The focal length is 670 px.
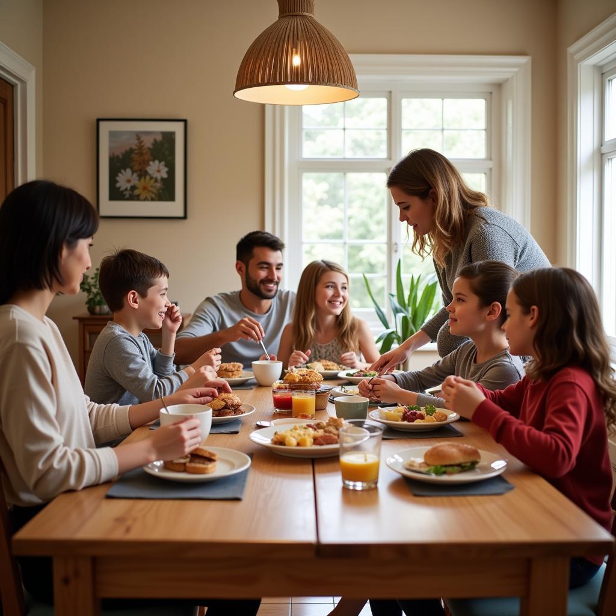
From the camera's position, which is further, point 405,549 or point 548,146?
point 548,146

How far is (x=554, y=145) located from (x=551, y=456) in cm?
348

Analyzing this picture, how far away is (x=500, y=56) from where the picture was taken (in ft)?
13.9

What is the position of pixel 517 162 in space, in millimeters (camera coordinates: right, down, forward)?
(1348, -937, 4316)

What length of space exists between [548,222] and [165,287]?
2.89 m

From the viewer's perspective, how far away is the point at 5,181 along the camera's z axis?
3.86m

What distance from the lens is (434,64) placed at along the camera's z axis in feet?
13.9

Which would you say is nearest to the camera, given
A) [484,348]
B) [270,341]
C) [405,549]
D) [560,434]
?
[405,549]

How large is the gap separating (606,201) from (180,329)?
264 centimetres

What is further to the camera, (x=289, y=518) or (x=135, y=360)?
(x=135, y=360)

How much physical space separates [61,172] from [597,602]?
3.88 meters

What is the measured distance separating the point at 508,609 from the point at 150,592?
69cm

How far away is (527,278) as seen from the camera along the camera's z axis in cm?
155

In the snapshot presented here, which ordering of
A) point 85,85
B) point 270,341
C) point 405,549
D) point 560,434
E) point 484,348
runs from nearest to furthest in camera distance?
point 405,549, point 560,434, point 484,348, point 270,341, point 85,85

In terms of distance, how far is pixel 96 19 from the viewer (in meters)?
4.20

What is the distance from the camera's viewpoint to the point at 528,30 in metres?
4.27

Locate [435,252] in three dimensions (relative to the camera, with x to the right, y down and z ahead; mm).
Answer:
(463, -200, 2436)

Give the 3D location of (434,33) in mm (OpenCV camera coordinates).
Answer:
(806, -1749, 4262)

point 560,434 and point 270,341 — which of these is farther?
point 270,341

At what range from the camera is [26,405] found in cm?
120

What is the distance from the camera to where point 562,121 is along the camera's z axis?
4.20 metres

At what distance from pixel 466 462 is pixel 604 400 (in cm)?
37

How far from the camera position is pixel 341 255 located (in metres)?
4.53
